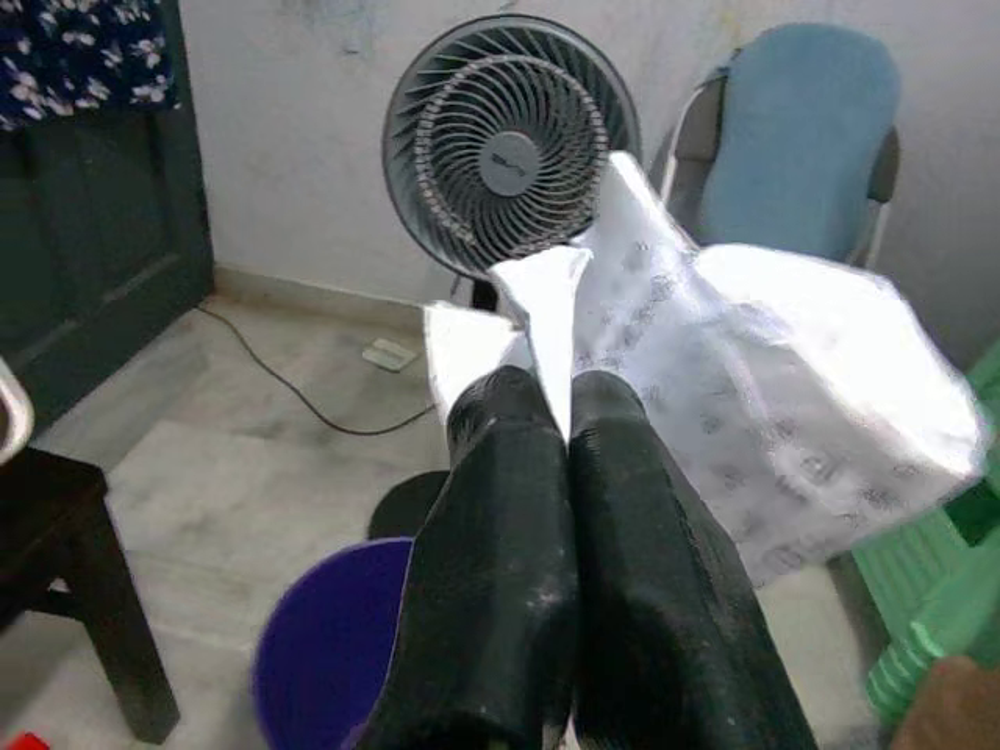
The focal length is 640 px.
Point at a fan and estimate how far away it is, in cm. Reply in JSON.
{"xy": [508, 116], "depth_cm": 61.1}
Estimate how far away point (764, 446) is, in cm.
9.7
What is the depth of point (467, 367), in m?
0.10
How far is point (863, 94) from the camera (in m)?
1.06
